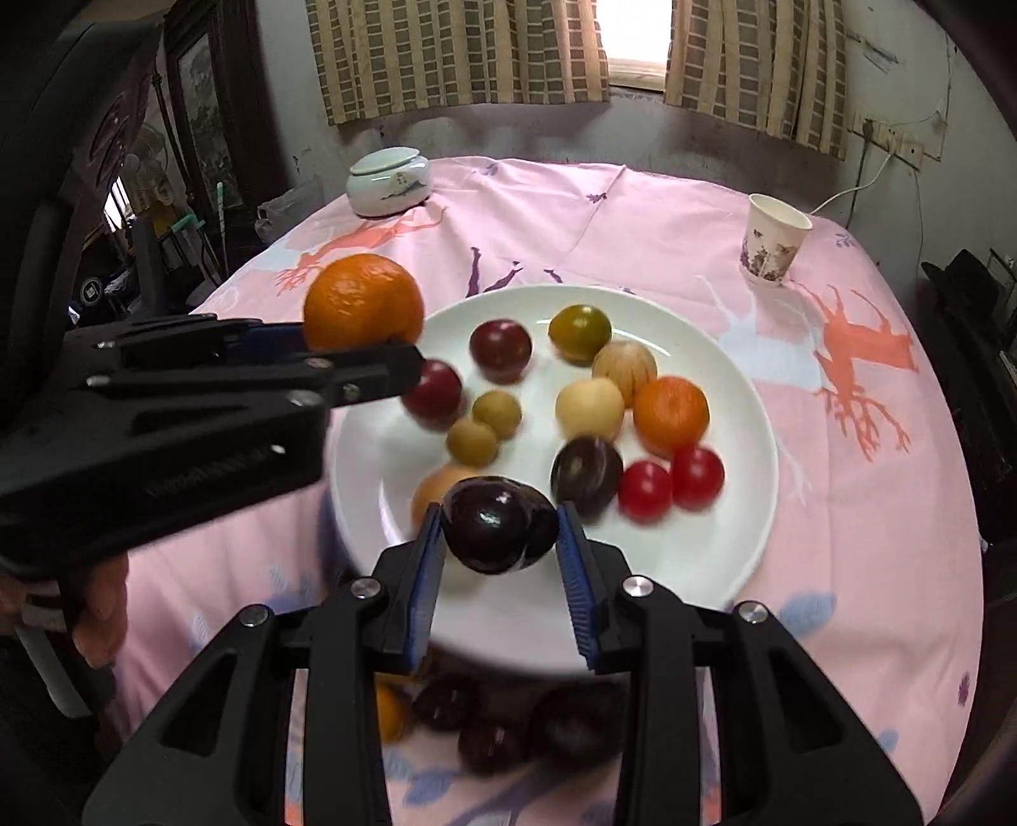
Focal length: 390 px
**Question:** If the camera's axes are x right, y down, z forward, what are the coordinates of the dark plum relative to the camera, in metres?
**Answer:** (-0.001, 0.029, 0.103)

